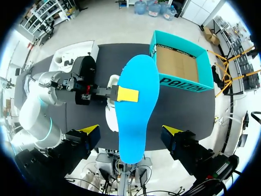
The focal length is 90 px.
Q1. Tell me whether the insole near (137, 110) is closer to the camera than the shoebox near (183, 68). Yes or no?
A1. Yes.

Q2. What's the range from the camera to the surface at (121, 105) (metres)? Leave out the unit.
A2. 0.167

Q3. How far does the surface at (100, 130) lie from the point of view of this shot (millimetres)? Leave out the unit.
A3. 470

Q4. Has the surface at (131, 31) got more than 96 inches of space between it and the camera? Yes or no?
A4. No.

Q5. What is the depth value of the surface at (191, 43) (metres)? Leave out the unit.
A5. 0.376

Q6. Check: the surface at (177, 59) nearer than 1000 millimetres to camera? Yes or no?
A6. Yes.

